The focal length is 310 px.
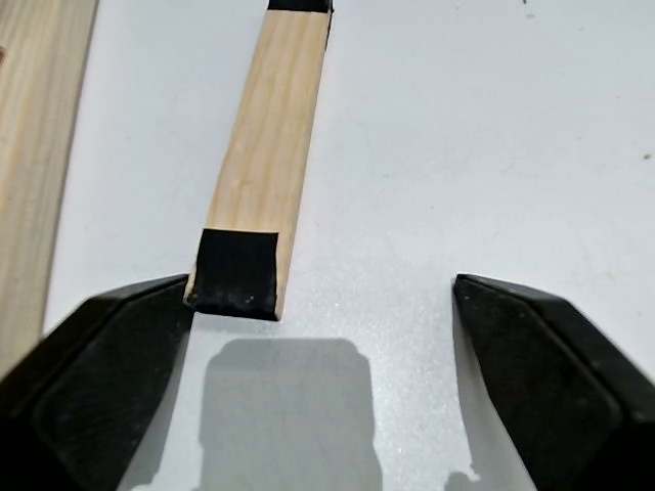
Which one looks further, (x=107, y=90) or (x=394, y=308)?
(x=107, y=90)

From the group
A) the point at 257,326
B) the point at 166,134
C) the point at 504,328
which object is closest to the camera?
the point at 504,328

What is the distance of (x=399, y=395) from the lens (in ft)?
0.293

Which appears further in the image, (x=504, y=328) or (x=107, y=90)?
(x=107, y=90)

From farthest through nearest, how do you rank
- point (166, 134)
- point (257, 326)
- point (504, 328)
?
point (166, 134), point (257, 326), point (504, 328)

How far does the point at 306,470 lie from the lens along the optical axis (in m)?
0.084

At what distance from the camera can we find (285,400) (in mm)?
89

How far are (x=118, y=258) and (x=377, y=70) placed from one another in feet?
0.388

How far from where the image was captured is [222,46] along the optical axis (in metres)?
0.129

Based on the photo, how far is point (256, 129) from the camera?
108 millimetres

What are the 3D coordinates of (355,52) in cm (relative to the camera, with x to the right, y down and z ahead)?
(1.1, -8.6, 12.7)

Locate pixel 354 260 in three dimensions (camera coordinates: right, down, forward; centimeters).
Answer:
(0.9, -0.1, 9.9)

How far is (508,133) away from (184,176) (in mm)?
117

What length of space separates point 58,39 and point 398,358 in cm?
17.9

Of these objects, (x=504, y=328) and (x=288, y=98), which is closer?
(x=504, y=328)

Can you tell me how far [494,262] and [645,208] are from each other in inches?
2.21

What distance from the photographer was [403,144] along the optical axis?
11.1cm

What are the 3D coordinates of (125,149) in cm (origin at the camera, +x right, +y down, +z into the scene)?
(-7.5, -4.2, 11.5)

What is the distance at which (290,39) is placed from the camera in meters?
0.121

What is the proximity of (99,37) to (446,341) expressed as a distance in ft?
0.611

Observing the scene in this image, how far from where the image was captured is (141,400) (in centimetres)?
7.2

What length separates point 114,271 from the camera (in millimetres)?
100
